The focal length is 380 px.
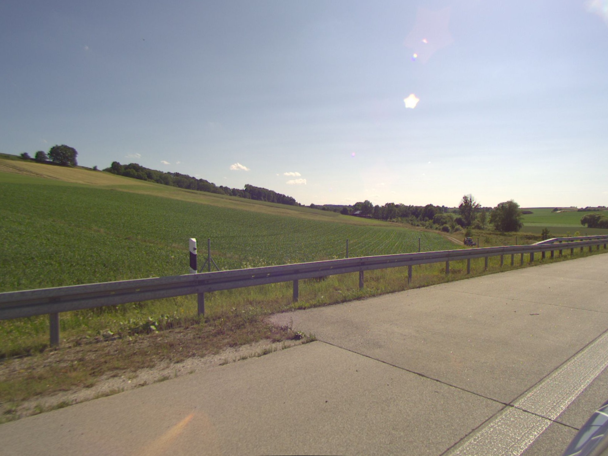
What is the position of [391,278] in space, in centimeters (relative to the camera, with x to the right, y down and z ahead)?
(242, 134, 1044)

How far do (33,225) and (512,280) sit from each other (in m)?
60.5

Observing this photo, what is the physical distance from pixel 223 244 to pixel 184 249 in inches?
527

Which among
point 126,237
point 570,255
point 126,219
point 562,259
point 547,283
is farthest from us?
point 126,219

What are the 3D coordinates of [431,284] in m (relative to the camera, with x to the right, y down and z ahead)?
(3.22, 1.36, 9.56)

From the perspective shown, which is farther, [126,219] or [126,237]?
[126,219]

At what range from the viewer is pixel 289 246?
74110 mm

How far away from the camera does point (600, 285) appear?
9290 mm

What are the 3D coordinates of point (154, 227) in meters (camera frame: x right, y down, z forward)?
(-29.15, -0.07, 73.56)

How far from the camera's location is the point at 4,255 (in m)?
34.7

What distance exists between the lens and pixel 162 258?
43.9 metres

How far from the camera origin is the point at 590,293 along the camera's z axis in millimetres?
8189

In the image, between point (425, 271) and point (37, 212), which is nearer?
point (425, 271)

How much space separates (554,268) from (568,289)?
4.90 metres

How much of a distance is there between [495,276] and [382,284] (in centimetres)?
393

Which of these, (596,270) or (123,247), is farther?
(123,247)

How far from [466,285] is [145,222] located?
78792 mm

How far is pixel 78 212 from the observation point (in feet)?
255

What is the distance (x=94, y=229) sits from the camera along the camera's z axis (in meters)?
58.7

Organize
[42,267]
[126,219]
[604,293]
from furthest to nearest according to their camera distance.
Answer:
[126,219]
[42,267]
[604,293]

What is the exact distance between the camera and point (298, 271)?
24.2 ft

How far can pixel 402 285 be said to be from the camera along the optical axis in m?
9.09

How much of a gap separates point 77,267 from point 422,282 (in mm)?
34902
